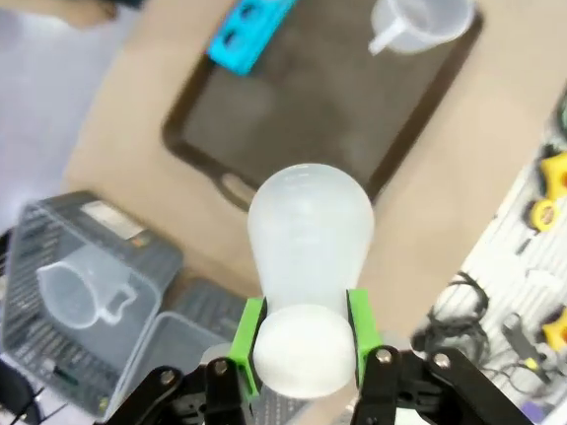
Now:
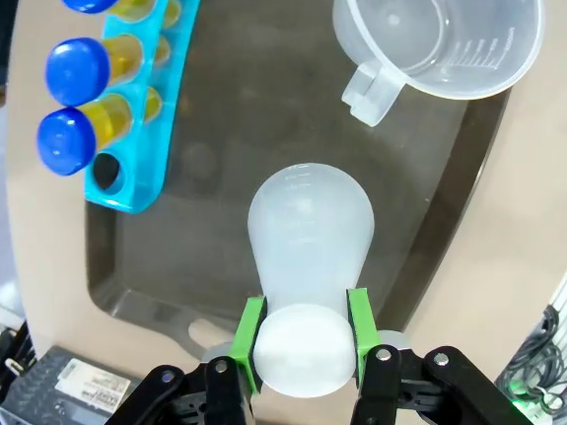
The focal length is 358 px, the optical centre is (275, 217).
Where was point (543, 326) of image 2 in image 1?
[474, 309]
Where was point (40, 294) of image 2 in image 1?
[101, 138]
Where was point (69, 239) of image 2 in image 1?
[156, 95]
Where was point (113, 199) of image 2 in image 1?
[227, 55]
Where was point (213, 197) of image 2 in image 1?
[276, 89]
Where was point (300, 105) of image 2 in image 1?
[343, 51]
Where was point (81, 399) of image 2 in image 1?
[104, 224]
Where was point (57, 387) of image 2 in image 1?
[85, 210]
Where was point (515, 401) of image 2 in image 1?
hidden
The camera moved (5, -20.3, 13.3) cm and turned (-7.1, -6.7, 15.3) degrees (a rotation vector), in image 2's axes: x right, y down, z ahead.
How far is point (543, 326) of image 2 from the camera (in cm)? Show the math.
Match in image 1: (474, 309)
Lens distortion: too large to triangulate
Depth by eye ~ 47.9 cm
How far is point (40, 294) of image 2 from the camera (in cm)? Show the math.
Match in image 1: (101, 138)
Lens distortion: too large to triangulate
Depth by eye ~ 35.5 cm
